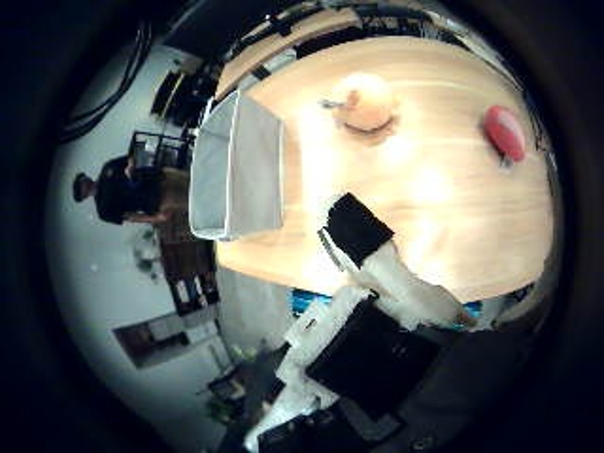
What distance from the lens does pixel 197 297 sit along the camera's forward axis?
180.7cm

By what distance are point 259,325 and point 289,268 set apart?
1.913 metres

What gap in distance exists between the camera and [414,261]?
219 mm

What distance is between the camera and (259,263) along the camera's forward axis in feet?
1.415

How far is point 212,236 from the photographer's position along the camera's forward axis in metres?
0.277

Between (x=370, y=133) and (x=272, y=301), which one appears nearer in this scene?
(x=370, y=133)

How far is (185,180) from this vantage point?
1.268m

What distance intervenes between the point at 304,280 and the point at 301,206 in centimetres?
18.5

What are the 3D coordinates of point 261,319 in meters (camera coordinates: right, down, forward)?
(-0.522, 1.291, 1.633)

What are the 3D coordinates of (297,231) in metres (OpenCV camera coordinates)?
(-0.008, 0.020, 0.352)

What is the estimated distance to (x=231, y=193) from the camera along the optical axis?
0.772 ft

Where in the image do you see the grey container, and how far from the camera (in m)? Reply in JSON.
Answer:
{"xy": [236, 170], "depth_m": 0.248}

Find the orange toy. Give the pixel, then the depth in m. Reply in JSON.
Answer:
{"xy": [365, 102], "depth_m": 0.174}

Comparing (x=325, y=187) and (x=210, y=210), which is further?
(x=210, y=210)

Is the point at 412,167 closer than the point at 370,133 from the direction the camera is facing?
Yes

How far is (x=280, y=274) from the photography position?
0.388 meters

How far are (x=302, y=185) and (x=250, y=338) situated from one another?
2.617 m

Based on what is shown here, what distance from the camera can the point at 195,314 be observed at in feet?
5.943

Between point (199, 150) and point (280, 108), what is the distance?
287mm
